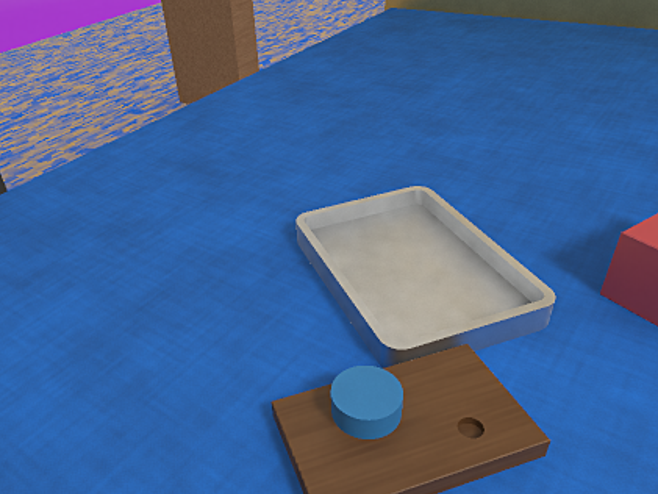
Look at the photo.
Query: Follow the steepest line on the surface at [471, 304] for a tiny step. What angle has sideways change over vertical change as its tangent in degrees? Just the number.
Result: 90
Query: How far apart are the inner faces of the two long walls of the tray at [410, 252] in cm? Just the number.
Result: 10
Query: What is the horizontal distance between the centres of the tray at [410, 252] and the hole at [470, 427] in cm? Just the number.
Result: 13
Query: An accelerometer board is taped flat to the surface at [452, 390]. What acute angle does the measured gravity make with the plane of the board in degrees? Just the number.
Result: 90
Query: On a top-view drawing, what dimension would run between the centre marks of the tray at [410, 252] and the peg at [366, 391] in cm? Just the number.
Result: 13
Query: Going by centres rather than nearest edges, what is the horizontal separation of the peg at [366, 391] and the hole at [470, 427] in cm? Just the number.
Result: 5
